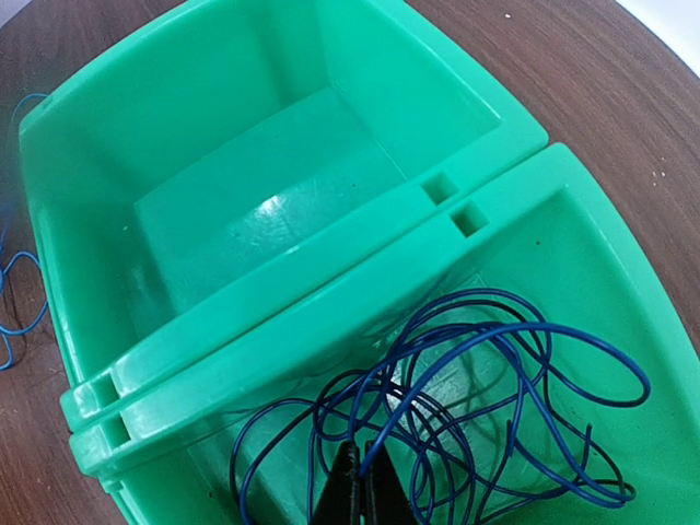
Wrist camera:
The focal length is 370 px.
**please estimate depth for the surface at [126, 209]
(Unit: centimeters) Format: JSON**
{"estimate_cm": 16.2}

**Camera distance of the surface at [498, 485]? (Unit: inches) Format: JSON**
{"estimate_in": 4.8}

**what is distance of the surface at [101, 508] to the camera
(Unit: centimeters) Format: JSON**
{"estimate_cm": 12.6}

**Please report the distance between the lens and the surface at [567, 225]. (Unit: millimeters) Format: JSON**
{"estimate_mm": 80}

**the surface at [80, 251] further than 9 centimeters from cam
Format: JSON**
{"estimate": true}

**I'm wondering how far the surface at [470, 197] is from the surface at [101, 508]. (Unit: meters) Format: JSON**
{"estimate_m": 0.212}

